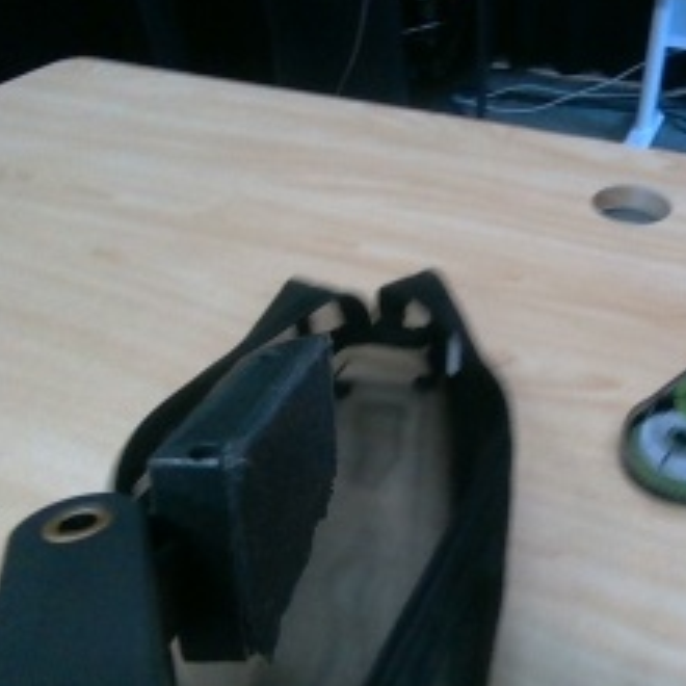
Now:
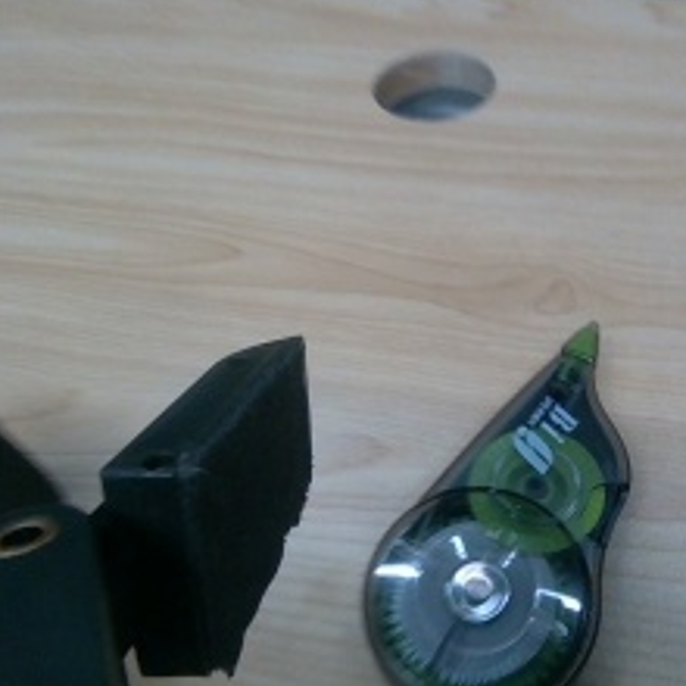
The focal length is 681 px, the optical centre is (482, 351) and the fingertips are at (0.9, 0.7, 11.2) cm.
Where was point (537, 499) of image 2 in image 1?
out of view
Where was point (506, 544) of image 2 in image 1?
out of view
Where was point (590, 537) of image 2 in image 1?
out of view
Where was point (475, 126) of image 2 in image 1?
[659, 230]
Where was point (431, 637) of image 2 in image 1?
[659, 453]
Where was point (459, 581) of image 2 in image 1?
[676, 431]
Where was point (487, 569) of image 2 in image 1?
out of view
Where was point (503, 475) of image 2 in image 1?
out of view
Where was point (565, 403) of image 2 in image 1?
out of view
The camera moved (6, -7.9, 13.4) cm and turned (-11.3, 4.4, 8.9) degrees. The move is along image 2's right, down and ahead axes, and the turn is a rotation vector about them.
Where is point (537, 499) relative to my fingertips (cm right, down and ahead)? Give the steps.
Match in image 1: out of view, so can't triangulate
Depth ≈ 15.0 cm
Right of the camera = (x − centre x) × depth ÷ focal length = (537 − 482) × 15.0 ÷ 681 = 1.2 cm
Down from the camera = (y − centre y) × depth ÷ focal length = (499 − 351) × 15.0 ÷ 681 = 3.3 cm
From the fingertips = (right, down, depth) − fingertips = (1.2, 3.3, 15.0) − (0.9, 0.7, 11.2) = (0.3, 2.6, 3.8) cm
Would closing now pinch that exact spot? no
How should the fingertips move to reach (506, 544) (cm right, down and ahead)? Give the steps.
Match in image 1: out of view, so can't triangulate
Depth ≈ 14.3 cm
Right of the camera = (x − centre x) × depth ÷ focal length = (506 − 482) × 14.3 ÷ 681 = 0.5 cm
Down from the camera = (y − centre y) × depth ÷ focal length = (544 − 351) × 14.3 ÷ 681 = 4.1 cm
From the fingertips = (right, down, depth) − fingertips = (0.5, 4.1, 14.3) − (0.9, 0.7, 11.2) = (-0.4, 3.4, 3.1) cm
Would closing now pinch that exact spot? no
